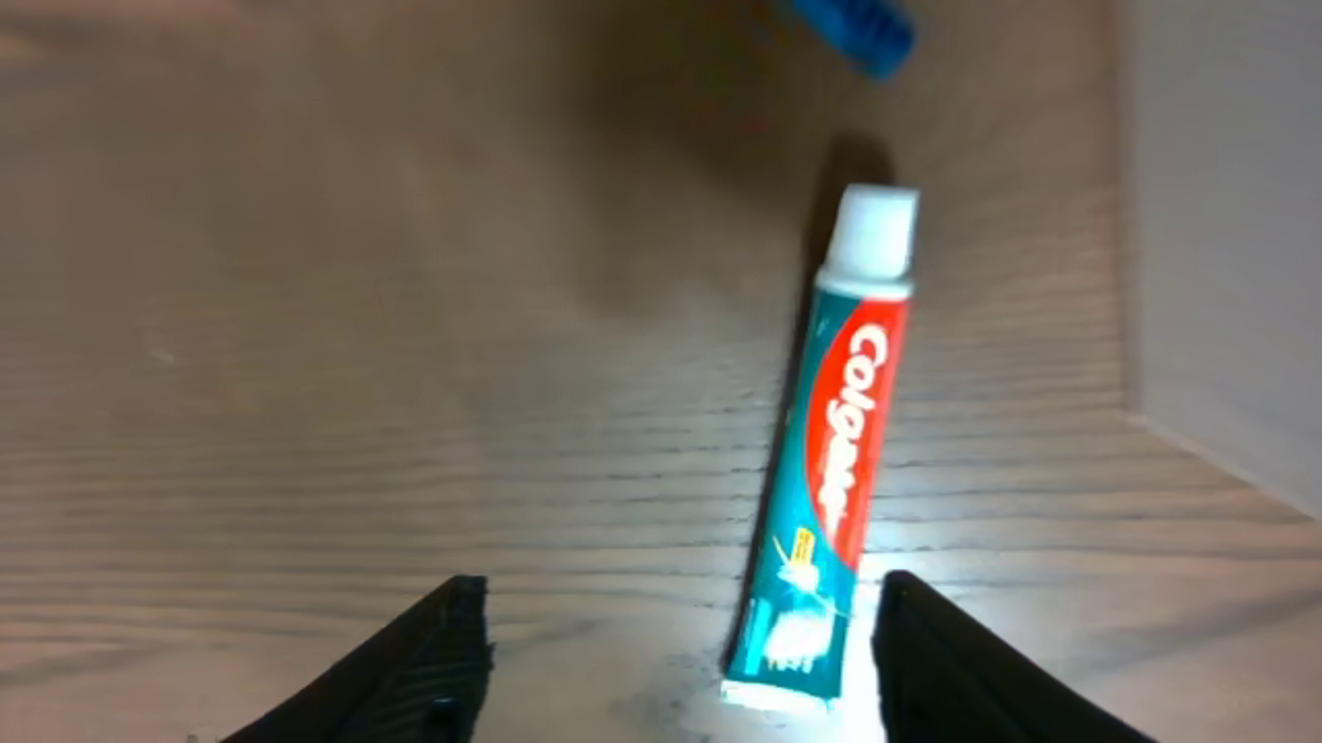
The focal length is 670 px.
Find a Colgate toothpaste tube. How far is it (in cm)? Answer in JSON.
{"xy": [788, 659], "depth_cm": 17.9}
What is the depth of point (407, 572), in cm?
20.4
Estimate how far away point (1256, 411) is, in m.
0.164
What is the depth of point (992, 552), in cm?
18.1
